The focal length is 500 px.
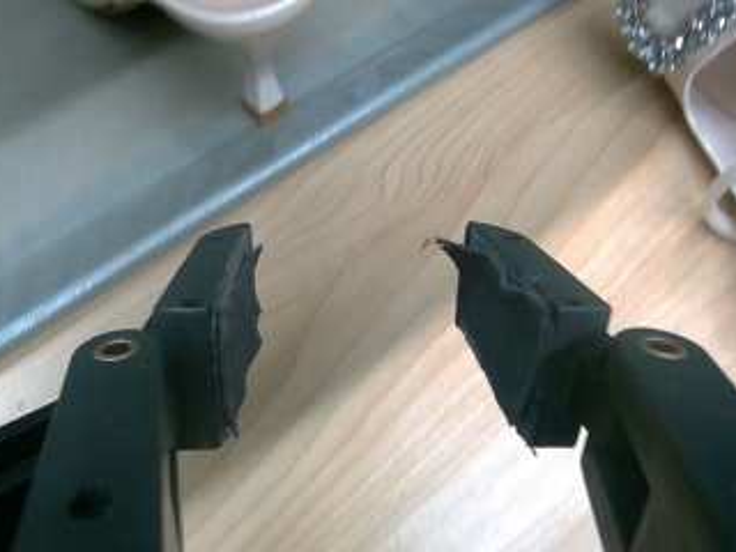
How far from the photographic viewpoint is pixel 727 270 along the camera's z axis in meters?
0.218

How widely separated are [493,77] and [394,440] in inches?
6.71

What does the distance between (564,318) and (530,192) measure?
0.151 m

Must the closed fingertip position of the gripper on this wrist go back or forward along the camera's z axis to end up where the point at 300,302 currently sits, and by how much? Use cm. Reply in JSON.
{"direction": "forward", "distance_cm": 8.6}

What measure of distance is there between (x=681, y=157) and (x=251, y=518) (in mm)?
235

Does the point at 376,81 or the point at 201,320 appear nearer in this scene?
the point at 201,320

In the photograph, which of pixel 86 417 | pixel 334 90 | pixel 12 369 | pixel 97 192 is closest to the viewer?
pixel 86 417

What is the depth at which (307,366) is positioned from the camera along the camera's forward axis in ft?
0.610

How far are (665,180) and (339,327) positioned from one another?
0.159m

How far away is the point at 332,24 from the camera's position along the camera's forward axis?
238 millimetres

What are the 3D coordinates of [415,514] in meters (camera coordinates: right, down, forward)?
(0.016, 0.082, 0.174)

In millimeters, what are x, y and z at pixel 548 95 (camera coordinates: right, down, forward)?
(83, -84, 239)

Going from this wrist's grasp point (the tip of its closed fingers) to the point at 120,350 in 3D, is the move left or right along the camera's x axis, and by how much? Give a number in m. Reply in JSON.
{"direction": "left", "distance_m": 0.033}

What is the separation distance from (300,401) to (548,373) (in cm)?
11.5

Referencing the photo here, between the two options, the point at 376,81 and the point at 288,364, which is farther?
the point at 376,81

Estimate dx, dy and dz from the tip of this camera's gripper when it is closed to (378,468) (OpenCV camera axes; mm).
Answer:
(8, 72, 69)

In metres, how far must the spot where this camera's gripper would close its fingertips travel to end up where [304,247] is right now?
0.096

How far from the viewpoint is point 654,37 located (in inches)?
8.59

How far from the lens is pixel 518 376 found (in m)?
0.090

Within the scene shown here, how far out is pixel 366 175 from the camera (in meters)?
0.215

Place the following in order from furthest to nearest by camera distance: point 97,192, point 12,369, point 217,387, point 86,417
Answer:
point 97,192
point 12,369
point 217,387
point 86,417

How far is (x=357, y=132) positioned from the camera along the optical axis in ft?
0.727

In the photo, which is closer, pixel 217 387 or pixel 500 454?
pixel 217 387

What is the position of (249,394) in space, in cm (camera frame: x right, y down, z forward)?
(-4.4, 4.4, 18.0)

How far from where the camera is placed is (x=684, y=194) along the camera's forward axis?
0.228 metres

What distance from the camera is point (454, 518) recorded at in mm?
174

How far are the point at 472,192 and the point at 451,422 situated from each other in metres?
0.096
